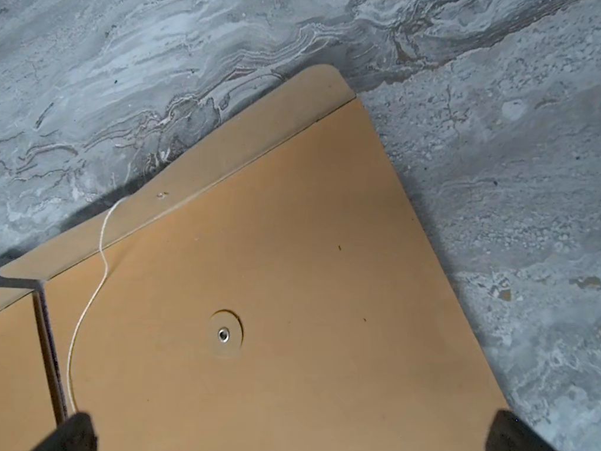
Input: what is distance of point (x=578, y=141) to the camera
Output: Roughly 185 mm.
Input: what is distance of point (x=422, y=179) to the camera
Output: Roughly 205 mm.
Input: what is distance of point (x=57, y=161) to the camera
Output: Roughly 287 mm.
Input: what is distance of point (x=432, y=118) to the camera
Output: Roughly 208 mm.
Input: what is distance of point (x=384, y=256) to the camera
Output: Roughly 204 mm.
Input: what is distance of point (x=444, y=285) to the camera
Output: Roughly 194 mm.
